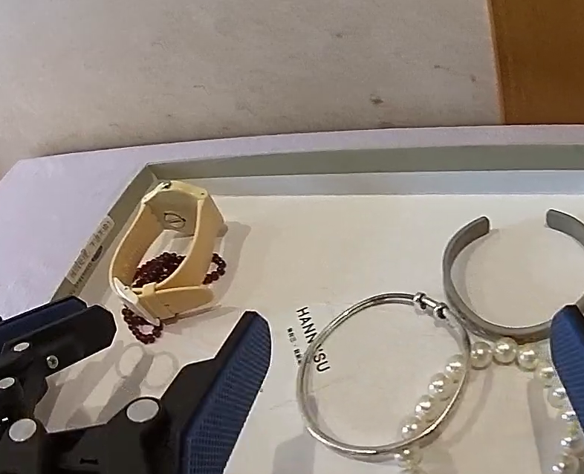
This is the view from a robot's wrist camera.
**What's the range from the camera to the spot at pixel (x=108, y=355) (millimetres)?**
approx. 238 mm

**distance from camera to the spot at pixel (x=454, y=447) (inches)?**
approx. 5.5 in

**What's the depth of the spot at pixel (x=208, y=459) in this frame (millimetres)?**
approx. 80 mm

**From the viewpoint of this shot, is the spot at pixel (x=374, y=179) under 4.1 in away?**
no

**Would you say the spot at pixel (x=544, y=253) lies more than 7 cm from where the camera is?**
yes

